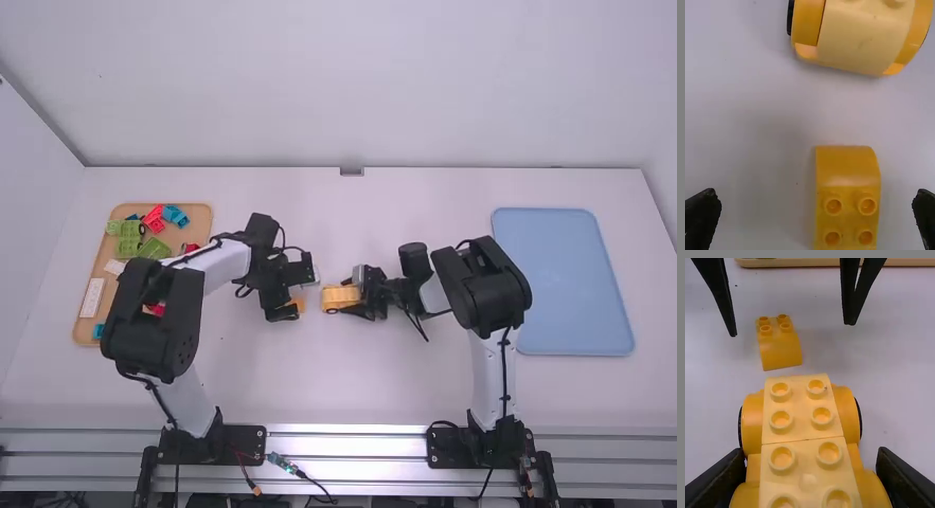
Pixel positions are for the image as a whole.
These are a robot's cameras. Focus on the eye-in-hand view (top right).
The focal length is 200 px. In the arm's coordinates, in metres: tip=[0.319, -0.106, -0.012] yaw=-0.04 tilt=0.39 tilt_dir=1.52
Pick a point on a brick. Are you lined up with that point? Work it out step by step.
Brick: at (848, 180)
Spot straight below the gripper: (815, 200)
Offset right in the picture ≈ 0.016 m
Offset up in the picture ≈ 0.010 m
Picture right, in the arm's axes = (cos(yaw), sin(yaw)) = (cos(-0.04), sin(-0.04)) = (0.999, -0.040)
Picture up, in the arm's axes = (-sin(yaw), cos(yaw)) = (0.040, 0.999)
Move = offset right · picture right + offset up · picture up = 0.016 · (0.999, -0.040) + 0.010 · (0.040, 0.999) = (0.016, 0.009) m
Goal = tip + move = (0.319, -0.106) + (0.016, 0.009) = (0.335, -0.097) m
Distance to move = √(0.016² + 0.009²) = 0.018 m
Lined up (within 0.02 m)? 0.018 < 0.02, so yes
